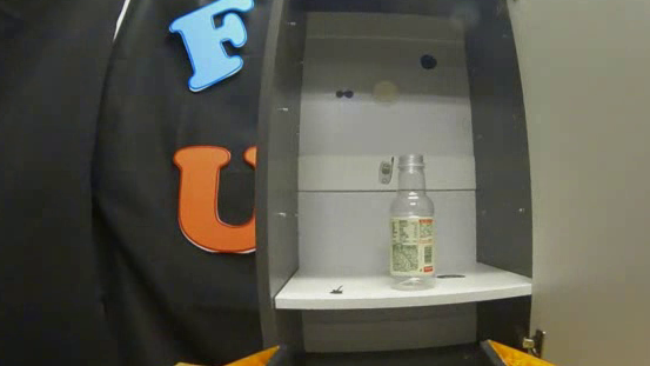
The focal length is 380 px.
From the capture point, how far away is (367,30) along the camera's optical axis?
737 mm

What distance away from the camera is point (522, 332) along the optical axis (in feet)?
1.38

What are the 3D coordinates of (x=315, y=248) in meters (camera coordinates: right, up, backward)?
(-0.020, -0.138, -0.688)

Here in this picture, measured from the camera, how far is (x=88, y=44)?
831 mm

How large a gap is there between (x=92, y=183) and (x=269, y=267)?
2.416 feet

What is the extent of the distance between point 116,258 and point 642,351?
42.20 inches

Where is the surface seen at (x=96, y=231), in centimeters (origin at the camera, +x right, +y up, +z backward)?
(-61.5, -14.1, -86.4)

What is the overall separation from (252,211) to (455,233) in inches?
18.30

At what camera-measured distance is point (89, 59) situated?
0.84 m

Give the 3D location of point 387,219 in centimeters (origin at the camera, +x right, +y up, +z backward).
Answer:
(11.4, -7.7, -68.5)

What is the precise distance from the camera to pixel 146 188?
2.936ft

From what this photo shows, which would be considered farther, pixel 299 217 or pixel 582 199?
pixel 299 217

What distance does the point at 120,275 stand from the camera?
0.88 meters

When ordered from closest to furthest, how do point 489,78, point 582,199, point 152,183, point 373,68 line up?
point 582,199, point 489,78, point 373,68, point 152,183

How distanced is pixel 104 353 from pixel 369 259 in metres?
0.78

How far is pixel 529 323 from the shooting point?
406 mm

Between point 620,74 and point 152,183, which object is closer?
point 620,74

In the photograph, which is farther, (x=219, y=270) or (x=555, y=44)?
(x=219, y=270)

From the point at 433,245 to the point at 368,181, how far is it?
0.25m

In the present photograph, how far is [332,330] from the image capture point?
0.65 meters

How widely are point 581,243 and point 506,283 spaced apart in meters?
0.14

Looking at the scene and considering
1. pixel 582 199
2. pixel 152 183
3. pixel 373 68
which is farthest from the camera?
pixel 152 183

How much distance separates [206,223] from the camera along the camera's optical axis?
2.868 ft
